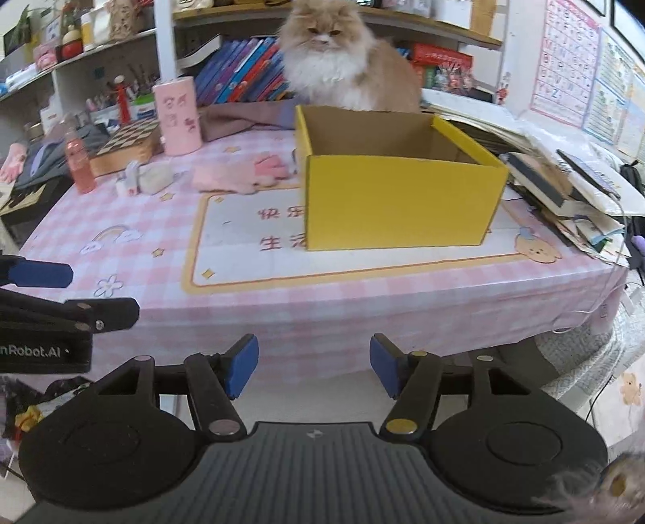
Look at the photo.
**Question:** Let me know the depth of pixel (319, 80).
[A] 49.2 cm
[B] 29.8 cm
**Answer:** [A] 49.2 cm

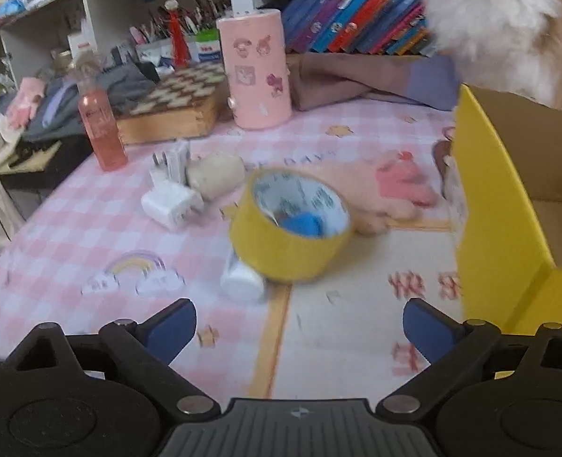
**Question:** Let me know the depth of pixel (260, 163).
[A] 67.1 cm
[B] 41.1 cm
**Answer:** [B] 41.1 cm

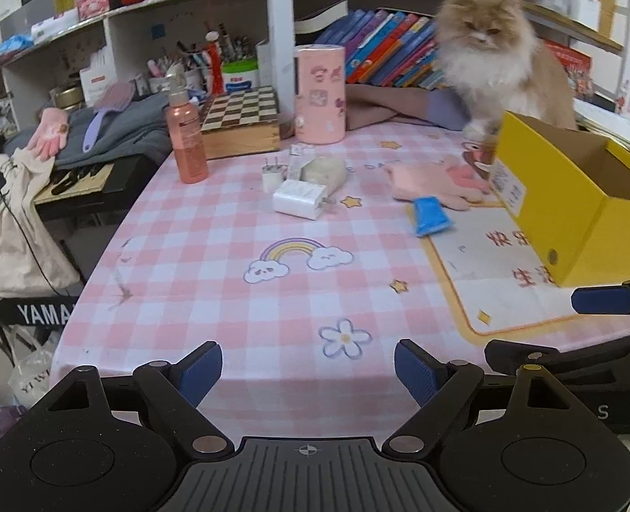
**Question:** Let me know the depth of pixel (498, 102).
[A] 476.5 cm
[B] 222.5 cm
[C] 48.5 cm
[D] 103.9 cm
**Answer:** [C] 48.5 cm

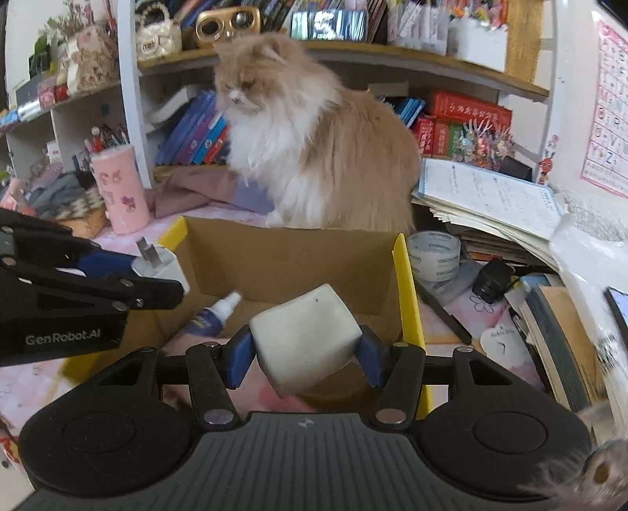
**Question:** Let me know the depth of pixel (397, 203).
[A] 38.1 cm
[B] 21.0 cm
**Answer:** [A] 38.1 cm

